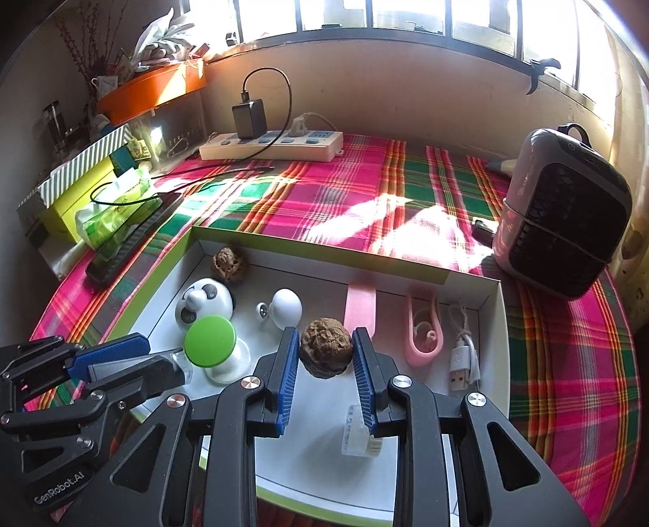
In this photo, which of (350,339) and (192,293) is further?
(192,293)

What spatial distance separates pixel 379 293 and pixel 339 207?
0.11 m

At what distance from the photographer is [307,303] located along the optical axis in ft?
0.57

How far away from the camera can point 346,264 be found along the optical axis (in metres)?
0.17

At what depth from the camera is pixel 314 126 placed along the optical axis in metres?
0.38

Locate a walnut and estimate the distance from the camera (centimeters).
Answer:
[326, 352], 10.4 centimeters

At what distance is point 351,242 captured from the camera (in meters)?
0.21

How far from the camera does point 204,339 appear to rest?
0.408 feet

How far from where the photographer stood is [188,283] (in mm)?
192

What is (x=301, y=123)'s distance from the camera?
345 mm

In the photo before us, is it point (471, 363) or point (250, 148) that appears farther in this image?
point (250, 148)

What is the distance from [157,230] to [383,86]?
1.413 feet

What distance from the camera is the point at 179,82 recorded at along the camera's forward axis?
323mm

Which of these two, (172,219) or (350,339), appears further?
(172,219)

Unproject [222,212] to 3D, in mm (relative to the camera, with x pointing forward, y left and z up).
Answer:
(261, 112, 67)

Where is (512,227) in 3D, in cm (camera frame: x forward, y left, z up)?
(15.0, -14.6, 3.4)

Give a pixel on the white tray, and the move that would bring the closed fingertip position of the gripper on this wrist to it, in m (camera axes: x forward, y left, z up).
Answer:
(492,324), offset (-0.002, -0.105, 0.004)

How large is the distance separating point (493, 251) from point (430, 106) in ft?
1.05

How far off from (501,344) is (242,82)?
60.6cm
